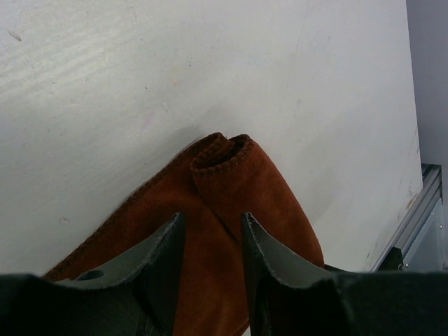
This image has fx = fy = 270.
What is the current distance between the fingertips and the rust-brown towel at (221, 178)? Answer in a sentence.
From the end effector fingertips to the rust-brown towel at (221, 178) it is 0.029 meters.
